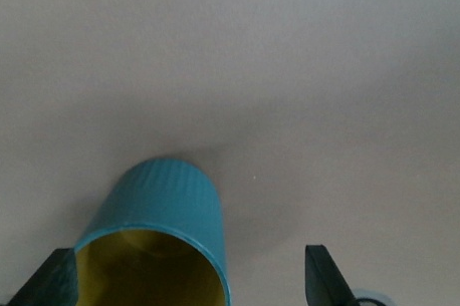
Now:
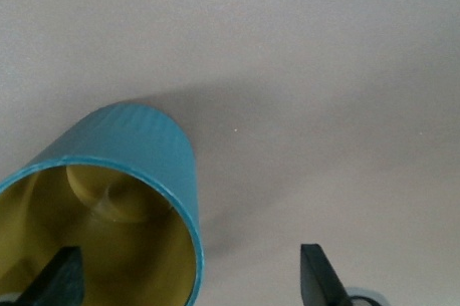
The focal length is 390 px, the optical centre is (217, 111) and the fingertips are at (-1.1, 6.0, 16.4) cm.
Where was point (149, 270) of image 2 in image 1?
[185, 301]
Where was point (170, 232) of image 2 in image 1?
[201, 267]
